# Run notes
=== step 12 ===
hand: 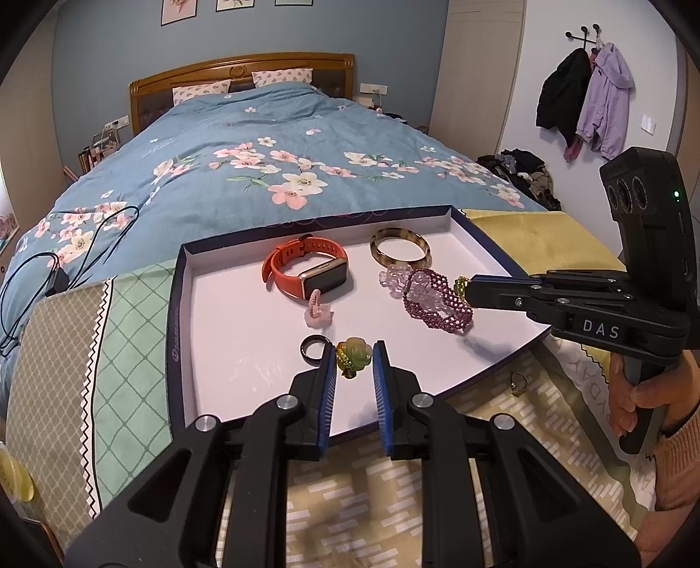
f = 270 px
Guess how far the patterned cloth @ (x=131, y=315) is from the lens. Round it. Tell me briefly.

Close to 0.18 m.

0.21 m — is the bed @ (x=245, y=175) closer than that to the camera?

No

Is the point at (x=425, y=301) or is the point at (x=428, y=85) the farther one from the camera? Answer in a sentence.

The farther one is the point at (x=428, y=85).

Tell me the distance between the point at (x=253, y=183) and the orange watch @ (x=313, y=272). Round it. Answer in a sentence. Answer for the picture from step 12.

That's roughly 0.35 m.

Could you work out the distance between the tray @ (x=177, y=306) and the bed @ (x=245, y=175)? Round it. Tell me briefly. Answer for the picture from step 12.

roughly 0.40 m

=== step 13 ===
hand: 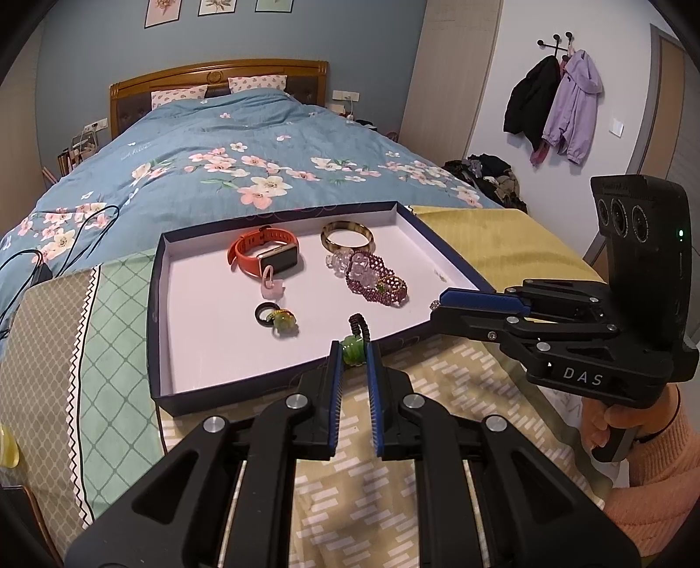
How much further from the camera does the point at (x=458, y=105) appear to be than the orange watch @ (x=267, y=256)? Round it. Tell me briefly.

Around 1.46 m, I think.

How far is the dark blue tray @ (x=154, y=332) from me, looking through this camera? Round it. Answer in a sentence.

Its depth is about 0.15 m.

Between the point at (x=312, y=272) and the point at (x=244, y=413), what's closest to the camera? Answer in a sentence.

It's the point at (x=244, y=413).

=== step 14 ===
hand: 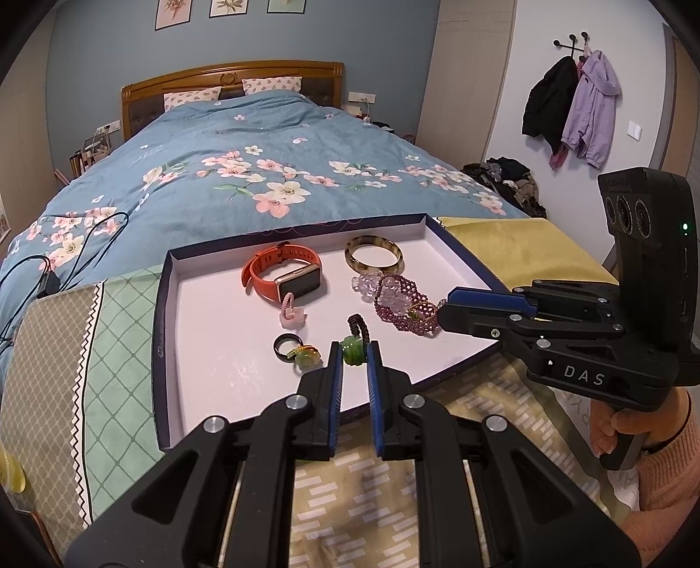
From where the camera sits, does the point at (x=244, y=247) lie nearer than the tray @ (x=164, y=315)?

No

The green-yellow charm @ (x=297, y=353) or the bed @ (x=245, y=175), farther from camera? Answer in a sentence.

The bed is the farther one.

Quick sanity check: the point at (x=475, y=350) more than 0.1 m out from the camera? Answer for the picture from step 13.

Yes

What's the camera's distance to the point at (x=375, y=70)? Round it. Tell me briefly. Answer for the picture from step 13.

Roughly 1.89 m from the viewpoint.

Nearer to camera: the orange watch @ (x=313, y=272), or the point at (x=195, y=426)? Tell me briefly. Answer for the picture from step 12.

The point at (x=195, y=426), it seems.

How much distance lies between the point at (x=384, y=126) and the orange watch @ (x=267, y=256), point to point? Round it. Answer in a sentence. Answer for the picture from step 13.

It comes to 2.65 m.

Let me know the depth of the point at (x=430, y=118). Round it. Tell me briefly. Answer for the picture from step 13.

2.01 m or so.

